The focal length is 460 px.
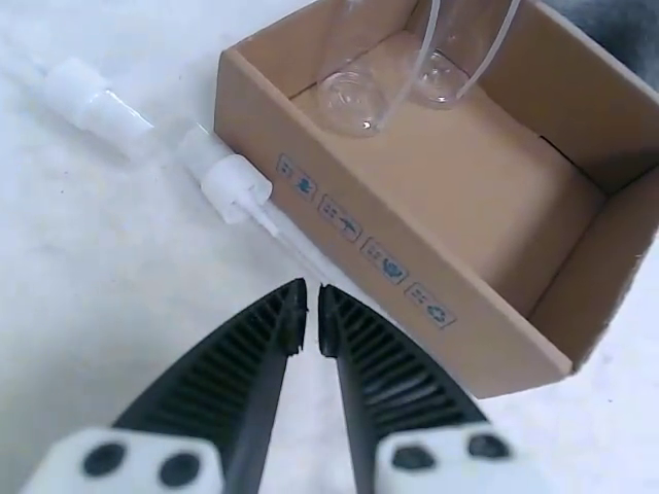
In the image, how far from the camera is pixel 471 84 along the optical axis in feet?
0.856

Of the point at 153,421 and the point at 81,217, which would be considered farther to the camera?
the point at 81,217

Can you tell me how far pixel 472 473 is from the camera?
7.1 cm

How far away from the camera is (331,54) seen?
227 mm

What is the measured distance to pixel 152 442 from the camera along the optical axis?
7.5cm

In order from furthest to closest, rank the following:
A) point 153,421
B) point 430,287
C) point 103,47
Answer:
point 103,47
point 430,287
point 153,421

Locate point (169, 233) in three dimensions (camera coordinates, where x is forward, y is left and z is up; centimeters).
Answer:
(18.5, 6.7, 0.6)

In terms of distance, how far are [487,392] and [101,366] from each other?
0.138 meters

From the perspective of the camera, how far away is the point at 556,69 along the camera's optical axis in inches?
9.33

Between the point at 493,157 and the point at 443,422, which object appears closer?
the point at 443,422

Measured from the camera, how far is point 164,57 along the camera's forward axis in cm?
22.7

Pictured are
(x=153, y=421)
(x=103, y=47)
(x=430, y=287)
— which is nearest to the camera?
(x=153, y=421)

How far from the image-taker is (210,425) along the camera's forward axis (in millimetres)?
85

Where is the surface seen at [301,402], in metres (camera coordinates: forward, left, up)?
(0.170, 0.013, -0.057)

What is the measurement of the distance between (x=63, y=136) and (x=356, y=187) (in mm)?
127

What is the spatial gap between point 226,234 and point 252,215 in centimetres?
1.5

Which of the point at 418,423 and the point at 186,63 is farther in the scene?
the point at 186,63

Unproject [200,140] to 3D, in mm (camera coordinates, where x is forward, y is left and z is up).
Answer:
(197, 58, 45)

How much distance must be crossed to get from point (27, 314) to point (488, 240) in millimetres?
195

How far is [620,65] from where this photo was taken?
8.56 inches

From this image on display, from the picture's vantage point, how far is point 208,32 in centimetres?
24.4

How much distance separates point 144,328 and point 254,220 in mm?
61

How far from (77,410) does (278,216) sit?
0.102 metres
